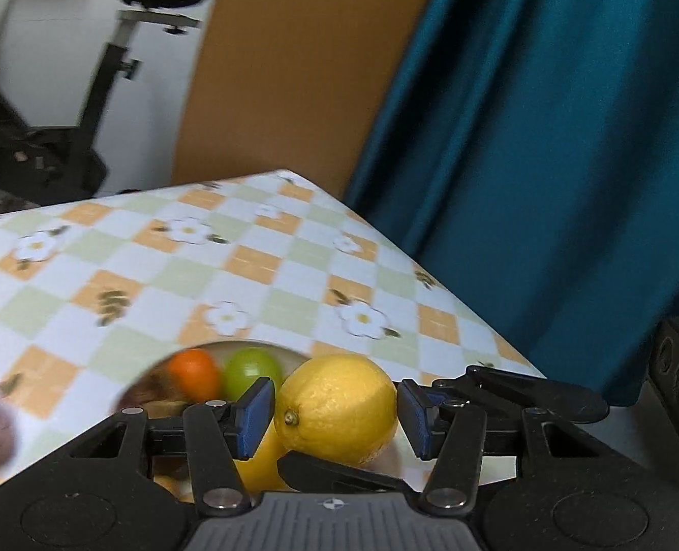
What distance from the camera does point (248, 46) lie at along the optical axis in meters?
0.467

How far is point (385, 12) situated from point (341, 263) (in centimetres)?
39.3

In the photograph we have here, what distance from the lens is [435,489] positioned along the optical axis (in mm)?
61

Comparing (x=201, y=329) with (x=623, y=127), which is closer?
(x=201, y=329)

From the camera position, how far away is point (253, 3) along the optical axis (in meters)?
0.426

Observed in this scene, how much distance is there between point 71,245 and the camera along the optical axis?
11.53 inches

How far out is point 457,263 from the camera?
1.726ft

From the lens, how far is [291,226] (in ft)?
1.494

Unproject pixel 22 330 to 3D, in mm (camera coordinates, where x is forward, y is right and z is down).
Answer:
(204, -232, 37)

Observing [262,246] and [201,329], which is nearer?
[201,329]

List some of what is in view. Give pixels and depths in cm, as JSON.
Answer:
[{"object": "lemon", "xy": [336, 408], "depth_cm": 13.2}, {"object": "worktop", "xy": [290, 278], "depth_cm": 36.8}]

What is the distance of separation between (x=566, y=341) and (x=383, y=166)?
404 millimetres

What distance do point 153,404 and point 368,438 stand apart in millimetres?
103

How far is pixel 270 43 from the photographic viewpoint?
471mm

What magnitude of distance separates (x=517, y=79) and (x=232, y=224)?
0.418 meters

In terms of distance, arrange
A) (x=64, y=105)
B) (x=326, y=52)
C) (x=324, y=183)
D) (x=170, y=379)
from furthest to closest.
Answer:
(x=64, y=105)
(x=324, y=183)
(x=326, y=52)
(x=170, y=379)

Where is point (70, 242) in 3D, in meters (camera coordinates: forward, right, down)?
(0.296, -0.255, -0.035)

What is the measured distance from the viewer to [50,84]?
2.509 feet
